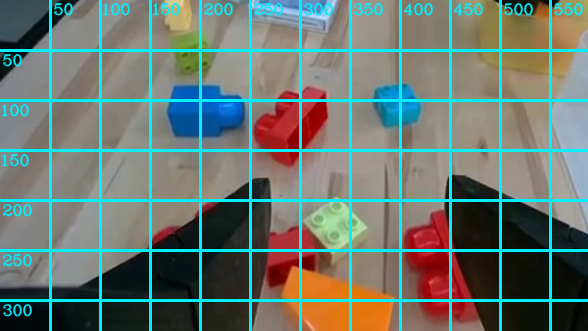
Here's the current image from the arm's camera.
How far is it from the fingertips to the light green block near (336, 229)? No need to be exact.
179 mm
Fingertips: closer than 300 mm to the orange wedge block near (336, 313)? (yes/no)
yes
